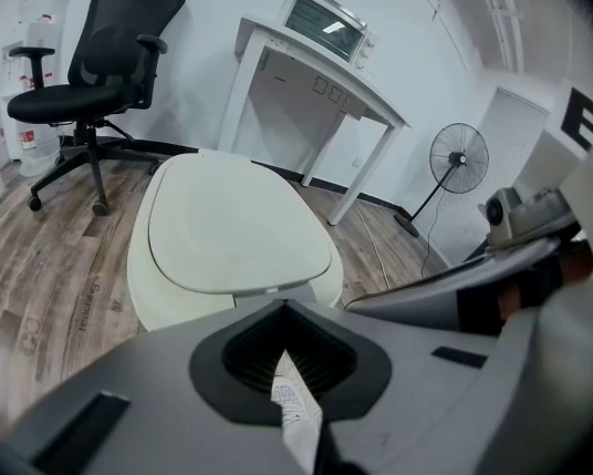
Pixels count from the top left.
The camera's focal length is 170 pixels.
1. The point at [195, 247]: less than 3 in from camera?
No
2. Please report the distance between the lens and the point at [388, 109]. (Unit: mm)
Estimated at 591 mm.
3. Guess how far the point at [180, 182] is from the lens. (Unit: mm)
157 mm.
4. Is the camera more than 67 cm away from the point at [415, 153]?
Yes
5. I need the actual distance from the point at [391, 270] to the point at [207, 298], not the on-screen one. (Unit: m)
approx 1.196 m
